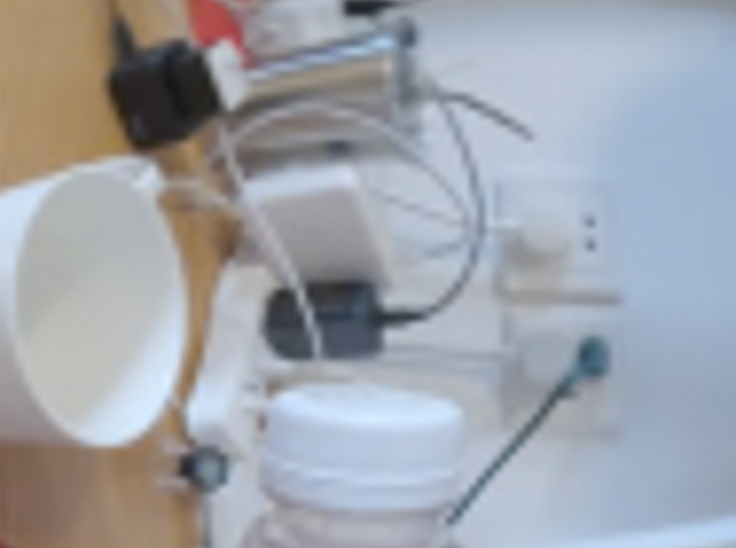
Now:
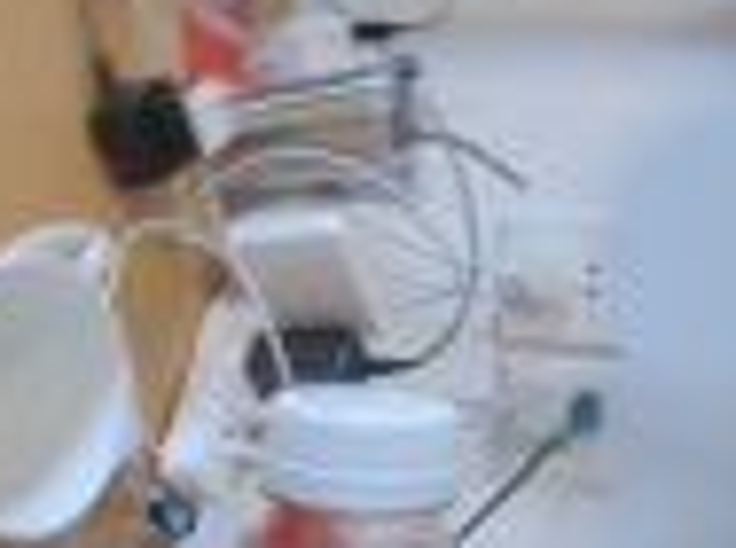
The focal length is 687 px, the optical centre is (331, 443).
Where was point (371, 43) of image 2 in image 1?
[364, 16]
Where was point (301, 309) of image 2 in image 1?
[318, 263]
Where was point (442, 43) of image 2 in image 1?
[434, 13]
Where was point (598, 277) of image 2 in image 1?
[595, 230]
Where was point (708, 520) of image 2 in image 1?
[717, 456]
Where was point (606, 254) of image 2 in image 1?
[600, 207]
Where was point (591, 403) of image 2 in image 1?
[596, 348]
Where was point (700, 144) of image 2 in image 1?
[684, 100]
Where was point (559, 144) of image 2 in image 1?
[550, 105]
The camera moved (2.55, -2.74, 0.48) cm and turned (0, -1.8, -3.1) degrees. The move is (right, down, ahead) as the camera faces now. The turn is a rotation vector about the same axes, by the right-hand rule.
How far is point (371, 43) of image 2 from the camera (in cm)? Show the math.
Match in image 1: (364, 16)
Lens distortion: too large to triangulate
Depth by eye ≈ 41.2 cm
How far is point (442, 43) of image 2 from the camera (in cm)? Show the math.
Match in image 1: (434, 13)
Lens distortion: too large to triangulate
Depth by eye ≈ 42.9 cm
